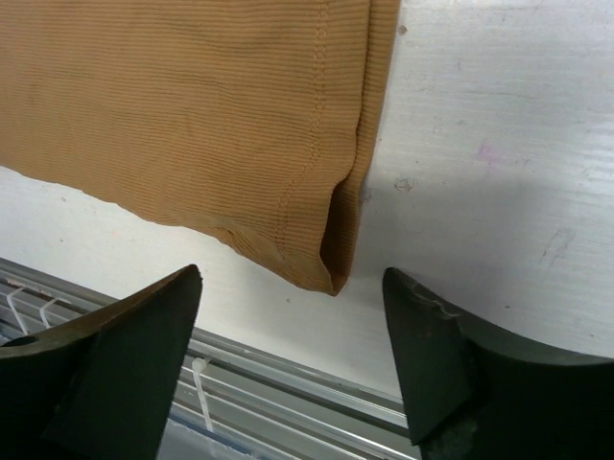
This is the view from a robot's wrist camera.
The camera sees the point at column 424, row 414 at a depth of 99 millimetres.
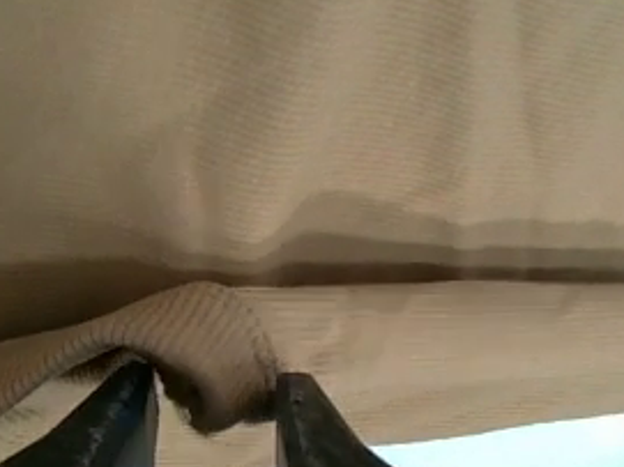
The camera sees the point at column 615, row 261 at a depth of 268 millimetres.
